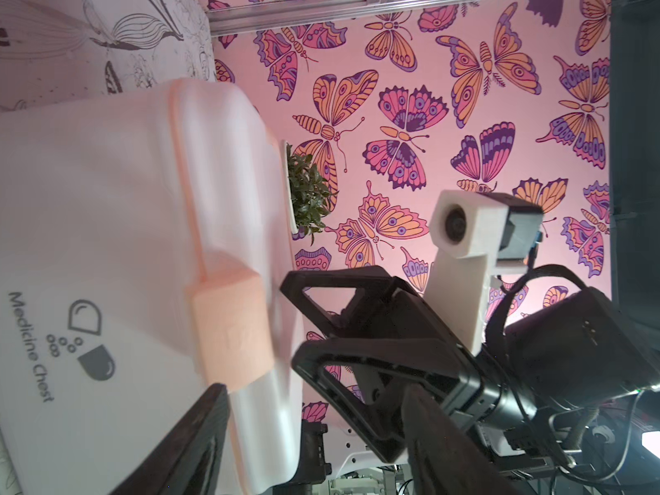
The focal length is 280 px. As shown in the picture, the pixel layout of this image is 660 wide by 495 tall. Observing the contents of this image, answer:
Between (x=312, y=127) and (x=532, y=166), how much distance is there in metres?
0.56

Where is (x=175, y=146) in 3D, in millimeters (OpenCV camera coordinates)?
(-62, -38, 107)

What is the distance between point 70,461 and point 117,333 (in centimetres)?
7.9

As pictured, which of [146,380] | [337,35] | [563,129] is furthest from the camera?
[563,129]

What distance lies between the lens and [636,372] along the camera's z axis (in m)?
0.16

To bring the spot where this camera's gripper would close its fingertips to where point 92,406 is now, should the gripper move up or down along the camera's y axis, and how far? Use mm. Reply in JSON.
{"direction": "down", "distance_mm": 27}

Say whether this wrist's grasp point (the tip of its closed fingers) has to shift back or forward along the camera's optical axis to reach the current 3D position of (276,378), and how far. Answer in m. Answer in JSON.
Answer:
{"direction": "forward", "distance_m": 0.046}

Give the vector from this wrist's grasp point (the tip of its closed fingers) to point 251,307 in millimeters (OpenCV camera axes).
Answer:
(-31, -24, 25)

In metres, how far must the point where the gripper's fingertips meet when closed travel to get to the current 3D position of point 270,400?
0.06

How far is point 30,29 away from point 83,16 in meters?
0.07

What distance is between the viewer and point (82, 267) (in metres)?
0.12

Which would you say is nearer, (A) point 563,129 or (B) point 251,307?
(B) point 251,307

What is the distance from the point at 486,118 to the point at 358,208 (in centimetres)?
37.1

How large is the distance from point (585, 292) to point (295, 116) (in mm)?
627

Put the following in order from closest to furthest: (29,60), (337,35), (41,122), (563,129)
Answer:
(41,122)
(29,60)
(337,35)
(563,129)

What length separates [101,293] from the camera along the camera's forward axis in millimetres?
124

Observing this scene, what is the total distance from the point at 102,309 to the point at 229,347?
0.07m

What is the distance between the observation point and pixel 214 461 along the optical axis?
0.08 meters

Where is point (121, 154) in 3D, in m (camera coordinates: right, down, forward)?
(-0.086, -0.036, 0.109)

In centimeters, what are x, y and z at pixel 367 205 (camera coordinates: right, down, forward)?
(9.1, -9.9, 70.1)

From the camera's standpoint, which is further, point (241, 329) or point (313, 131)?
point (313, 131)

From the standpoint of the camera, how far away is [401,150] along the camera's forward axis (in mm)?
687

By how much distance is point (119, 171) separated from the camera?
0.11 metres

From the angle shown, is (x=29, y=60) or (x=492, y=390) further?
(x=29, y=60)

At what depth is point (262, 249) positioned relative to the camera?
0.13m

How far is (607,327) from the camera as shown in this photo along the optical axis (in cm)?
17.0

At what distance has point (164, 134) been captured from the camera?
10.7cm
